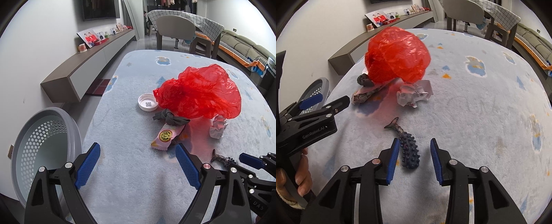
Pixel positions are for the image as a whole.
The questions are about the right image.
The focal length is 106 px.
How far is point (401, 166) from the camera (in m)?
0.12
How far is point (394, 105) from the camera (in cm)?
16.8
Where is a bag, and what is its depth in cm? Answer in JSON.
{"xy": [396, 55], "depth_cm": 9.7}
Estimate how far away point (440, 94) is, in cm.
16.8
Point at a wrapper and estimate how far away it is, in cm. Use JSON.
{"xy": [367, 95], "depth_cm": 17.1}
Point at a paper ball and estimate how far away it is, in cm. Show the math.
Location: (414, 95)
Edges: (397, 99), (432, 90)
Apparent size = sqrt((432 - 397)**2 + (99 - 90)**2) = 36 px
Real size ~ 5.3 cm
Distance = focal length * real size / apparent size = 106 * 5.3 / 36 = 15.6 cm
